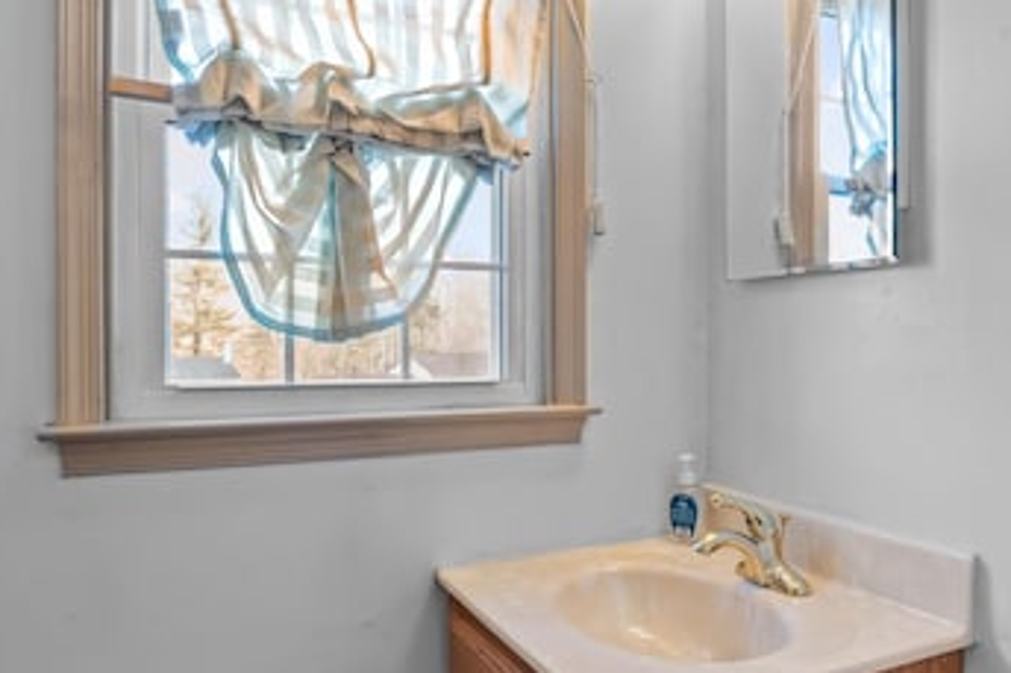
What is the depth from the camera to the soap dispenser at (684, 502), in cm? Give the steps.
Edge pixels: (684, 451), (684, 541)
Real span across the line of sight ≈ 18.5 cm
Span in pixels = 541 - 451 = 90 px
Focal length ≈ 780 px
Depth = focal length · real span / span in pixels = 780 · 18.5 / 90 = 160.3 cm
